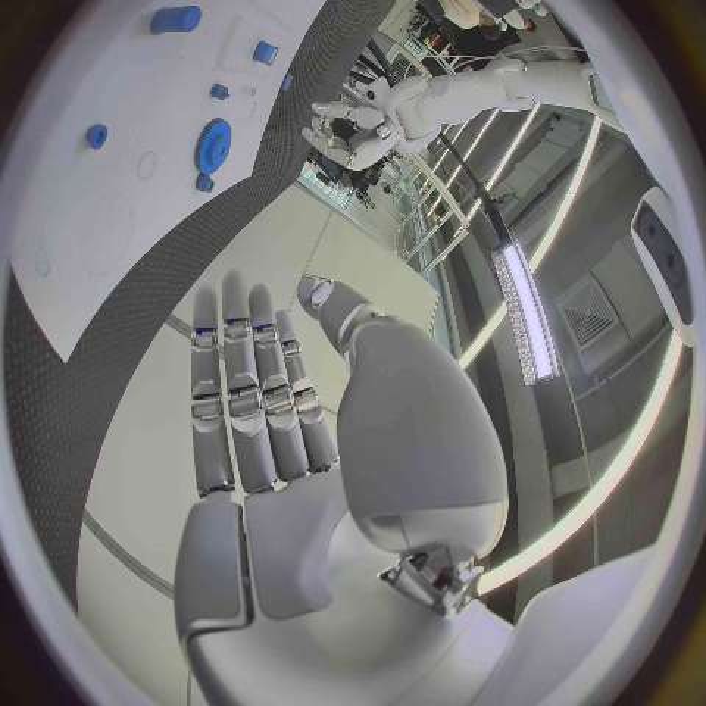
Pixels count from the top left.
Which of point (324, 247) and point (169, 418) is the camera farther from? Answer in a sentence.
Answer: Point (324, 247) is the more distant one.
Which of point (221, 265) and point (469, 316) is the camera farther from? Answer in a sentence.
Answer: Point (469, 316) is the more distant one.
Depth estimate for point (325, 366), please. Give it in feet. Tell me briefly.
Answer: 4.5 ft from the camera.
